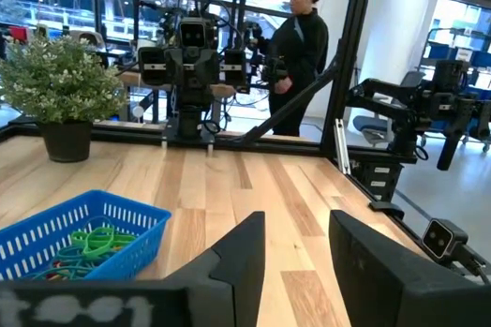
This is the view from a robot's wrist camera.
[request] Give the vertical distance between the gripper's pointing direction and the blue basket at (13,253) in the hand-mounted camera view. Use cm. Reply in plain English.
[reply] From the hand camera's perspective, the blue basket at (13,253) is offset from the gripper centerline by 11.8cm down.
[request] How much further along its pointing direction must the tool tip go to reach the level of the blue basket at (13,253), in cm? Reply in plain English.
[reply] Along the tool axis, the blue basket at (13,253) sits beyond the tool tip by 14.8cm.
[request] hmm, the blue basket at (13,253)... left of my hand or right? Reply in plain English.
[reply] With respect to the fingers, the blue basket at (13,253) is located on the left.
